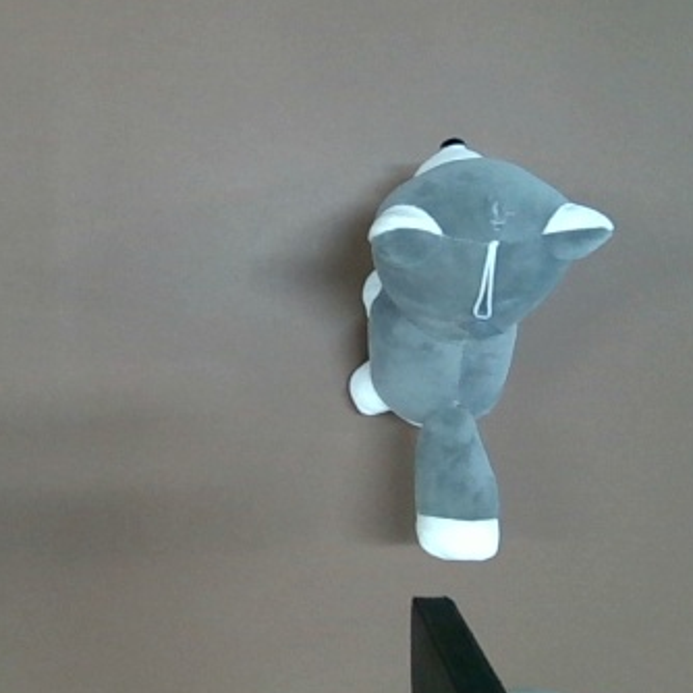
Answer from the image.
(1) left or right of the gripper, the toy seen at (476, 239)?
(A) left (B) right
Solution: (B) right
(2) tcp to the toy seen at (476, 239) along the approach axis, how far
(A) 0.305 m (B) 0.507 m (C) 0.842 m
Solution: (A) 0.305 m
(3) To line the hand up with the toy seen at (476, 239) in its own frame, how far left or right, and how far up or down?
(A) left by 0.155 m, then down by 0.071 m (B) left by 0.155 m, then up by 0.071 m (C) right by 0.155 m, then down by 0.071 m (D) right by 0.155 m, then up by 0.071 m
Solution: (D) right by 0.155 m, then up by 0.071 m
